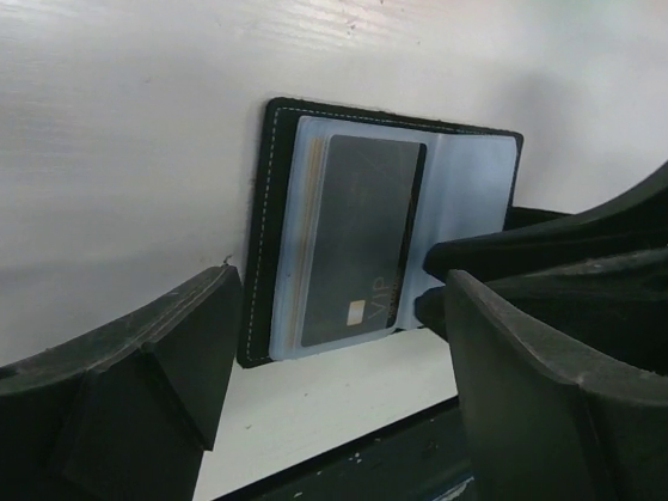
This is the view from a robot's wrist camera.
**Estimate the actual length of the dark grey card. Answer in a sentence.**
The longest side of the dark grey card is approximately 8.5 cm.

